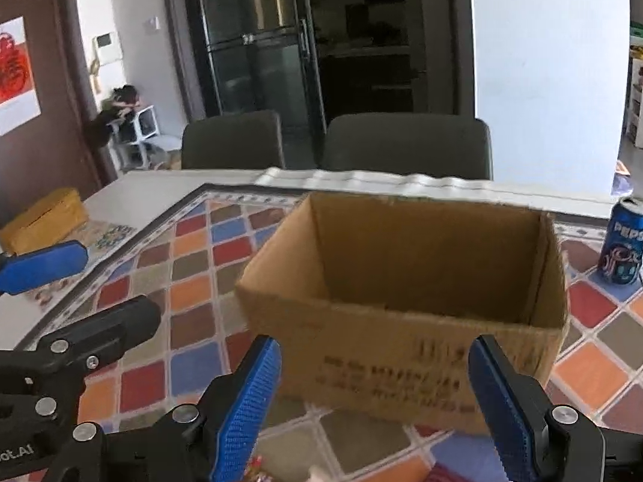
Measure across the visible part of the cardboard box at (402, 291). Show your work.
True size: about 19.6 cm
Edges: (393, 419), (409, 199)
Size in the image = sqrt((409 - 393)^2 + (419 - 199)^2) = 221 px
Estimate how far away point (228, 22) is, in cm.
157.6
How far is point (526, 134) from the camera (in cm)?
131.6
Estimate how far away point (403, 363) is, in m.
0.240
